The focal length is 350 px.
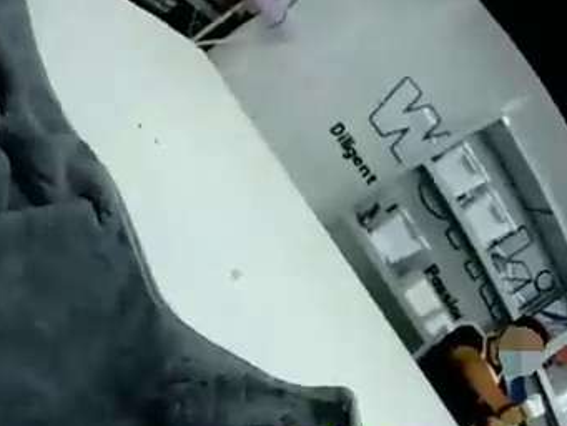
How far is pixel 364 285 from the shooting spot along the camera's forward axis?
2580 mm

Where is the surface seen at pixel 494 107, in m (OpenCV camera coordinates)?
(1.554, -0.893, 2.281)

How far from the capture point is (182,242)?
34.6 cm

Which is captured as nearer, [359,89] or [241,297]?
[241,297]

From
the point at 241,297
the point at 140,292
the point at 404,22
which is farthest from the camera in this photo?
the point at 404,22

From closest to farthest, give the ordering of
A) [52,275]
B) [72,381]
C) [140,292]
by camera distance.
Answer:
[72,381] → [52,275] → [140,292]

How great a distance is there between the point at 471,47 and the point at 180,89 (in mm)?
2521

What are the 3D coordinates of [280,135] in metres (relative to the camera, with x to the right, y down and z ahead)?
(-0.038, -0.598, 2.680)

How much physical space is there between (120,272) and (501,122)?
2161 mm

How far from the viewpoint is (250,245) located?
47.8 centimetres

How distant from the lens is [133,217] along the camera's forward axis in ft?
0.993

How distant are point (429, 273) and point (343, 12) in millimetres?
2163

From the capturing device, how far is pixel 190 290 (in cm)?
30.6

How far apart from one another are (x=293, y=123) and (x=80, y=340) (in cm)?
260.5

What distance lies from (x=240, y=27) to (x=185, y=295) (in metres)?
2.776

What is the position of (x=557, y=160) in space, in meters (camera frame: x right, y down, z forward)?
(2.110, -0.532, 2.156)

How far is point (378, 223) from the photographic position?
2.159m

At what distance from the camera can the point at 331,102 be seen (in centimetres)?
256.9

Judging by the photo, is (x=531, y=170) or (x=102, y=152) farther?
(x=531, y=170)

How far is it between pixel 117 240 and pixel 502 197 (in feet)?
8.853

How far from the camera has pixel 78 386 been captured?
0.136 metres

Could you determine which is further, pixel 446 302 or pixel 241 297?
pixel 446 302

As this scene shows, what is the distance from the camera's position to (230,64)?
2.618 meters
